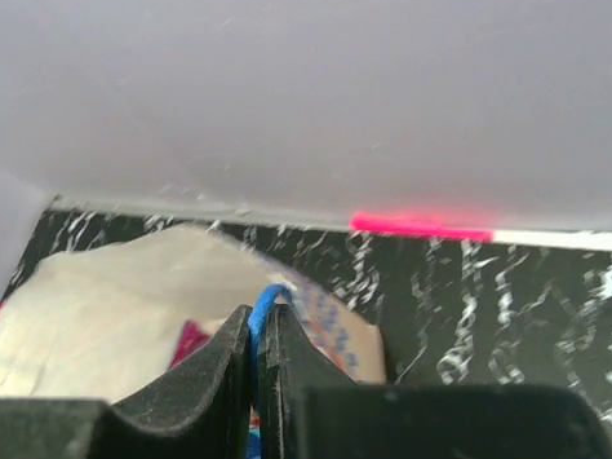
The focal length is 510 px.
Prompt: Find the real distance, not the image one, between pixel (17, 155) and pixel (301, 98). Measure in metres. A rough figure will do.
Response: roughly 0.53 metres

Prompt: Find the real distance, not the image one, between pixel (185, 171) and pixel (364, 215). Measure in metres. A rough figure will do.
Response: roughly 0.24 metres

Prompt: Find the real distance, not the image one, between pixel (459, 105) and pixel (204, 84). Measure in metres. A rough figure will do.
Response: roughly 0.23 metres

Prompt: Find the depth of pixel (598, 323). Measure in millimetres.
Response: Somewhere near 459 millimetres.

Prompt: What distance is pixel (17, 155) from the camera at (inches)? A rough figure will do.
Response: It's about 30 inches away.

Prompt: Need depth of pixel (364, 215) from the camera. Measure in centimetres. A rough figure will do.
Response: About 60 centimetres.

